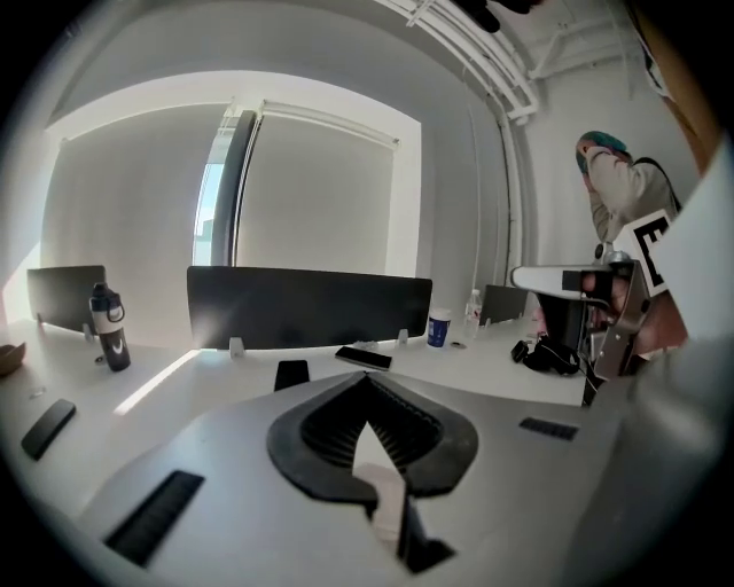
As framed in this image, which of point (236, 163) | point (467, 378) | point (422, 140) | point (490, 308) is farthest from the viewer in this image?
point (490, 308)

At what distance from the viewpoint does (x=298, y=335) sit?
1.556 feet

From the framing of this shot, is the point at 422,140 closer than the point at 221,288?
No

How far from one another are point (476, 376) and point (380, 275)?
427 millimetres

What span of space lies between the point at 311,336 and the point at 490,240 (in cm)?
126.3

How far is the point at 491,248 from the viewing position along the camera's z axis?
104.8 centimetres

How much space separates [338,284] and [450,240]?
0.658 meters

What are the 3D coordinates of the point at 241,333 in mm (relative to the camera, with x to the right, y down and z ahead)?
(-339, 109, 406)

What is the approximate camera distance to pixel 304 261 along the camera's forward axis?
2.327 ft

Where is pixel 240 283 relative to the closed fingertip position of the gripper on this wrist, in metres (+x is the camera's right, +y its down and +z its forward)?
(-0.330, -0.077, 0.277)

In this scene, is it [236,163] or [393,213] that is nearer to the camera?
[236,163]

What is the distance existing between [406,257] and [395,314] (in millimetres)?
298

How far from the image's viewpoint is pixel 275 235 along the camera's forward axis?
0.640 meters

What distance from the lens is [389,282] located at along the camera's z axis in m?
0.568

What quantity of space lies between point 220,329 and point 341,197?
698 millimetres

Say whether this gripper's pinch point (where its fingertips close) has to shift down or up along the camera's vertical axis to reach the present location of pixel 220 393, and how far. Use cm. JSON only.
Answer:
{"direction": "down", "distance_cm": 15.3}

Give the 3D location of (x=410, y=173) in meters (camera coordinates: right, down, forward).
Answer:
(0.212, -0.577, 0.725)

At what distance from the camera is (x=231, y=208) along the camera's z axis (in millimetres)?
542

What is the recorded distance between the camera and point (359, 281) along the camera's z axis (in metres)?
0.524

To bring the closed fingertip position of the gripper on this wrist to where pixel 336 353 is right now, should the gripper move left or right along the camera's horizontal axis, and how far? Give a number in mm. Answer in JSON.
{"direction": "left", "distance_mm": 95}

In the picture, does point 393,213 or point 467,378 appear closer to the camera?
point 467,378

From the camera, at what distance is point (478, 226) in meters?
0.940

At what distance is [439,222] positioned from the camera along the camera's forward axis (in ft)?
2.543

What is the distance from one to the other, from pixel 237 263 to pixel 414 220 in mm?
758

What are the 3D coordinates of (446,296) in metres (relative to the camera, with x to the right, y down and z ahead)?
(0.429, 0.018, 0.871)

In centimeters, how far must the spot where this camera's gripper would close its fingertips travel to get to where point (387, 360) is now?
40.5

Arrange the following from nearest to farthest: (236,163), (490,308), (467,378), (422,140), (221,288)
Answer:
1. (221,288)
2. (467,378)
3. (236,163)
4. (422,140)
5. (490,308)
